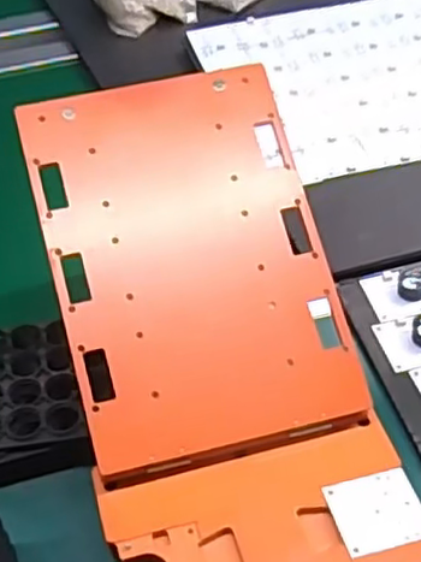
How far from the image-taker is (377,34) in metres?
0.794

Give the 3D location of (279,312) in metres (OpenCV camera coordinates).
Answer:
(0.040, 0.019, 0.448)

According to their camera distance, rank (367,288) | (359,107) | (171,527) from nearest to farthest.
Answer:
(171,527), (367,288), (359,107)

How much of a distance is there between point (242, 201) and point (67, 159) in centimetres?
10.8

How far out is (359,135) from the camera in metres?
0.682

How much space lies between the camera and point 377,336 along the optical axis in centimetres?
52.6

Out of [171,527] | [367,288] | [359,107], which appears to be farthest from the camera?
[359,107]

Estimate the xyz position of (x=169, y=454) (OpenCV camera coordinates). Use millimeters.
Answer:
(-23, 96, 412)

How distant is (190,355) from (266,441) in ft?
0.213

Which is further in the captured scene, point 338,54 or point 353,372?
point 338,54

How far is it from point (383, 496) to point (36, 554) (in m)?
0.199

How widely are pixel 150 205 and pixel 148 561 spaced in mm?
207

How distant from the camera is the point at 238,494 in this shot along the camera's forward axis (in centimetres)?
41.0

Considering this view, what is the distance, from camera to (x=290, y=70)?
2.480 feet

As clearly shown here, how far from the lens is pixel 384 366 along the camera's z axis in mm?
505

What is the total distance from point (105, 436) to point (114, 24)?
1.864ft

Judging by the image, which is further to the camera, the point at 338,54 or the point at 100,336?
the point at 338,54

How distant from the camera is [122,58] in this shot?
81.5 centimetres

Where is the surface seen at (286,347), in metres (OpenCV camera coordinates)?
(0.044, 0.039, 0.440)

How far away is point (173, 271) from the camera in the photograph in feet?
1.481

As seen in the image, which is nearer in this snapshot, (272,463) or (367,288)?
(272,463)

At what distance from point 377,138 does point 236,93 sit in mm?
219

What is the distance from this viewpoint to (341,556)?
382mm
